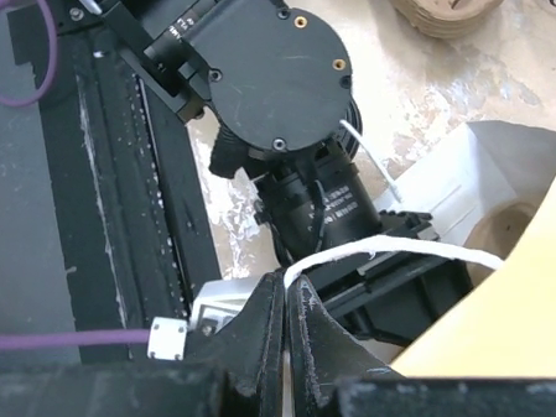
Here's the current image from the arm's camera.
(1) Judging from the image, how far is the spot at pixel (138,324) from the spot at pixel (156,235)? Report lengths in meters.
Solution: Best guess: 0.088 metres.
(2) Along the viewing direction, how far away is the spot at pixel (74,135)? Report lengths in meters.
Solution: Its depth is about 0.513 metres.
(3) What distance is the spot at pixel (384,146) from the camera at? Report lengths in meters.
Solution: The camera is 0.471 metres from the spot at pixel (384,146).
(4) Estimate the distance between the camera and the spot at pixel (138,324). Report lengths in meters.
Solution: It's about 0.468 metres away.
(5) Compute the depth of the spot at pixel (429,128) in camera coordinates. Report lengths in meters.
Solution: The spot at pixel (429,128) sits about 0.467 metres away.
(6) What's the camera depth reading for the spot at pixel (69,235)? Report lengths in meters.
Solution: Roughly 0.494 metres.
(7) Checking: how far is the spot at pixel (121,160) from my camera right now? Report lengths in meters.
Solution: The spot at pixel (121,160) sits about 0.504 metres away.
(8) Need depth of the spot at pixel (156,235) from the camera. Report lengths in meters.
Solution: 0.485 metres.
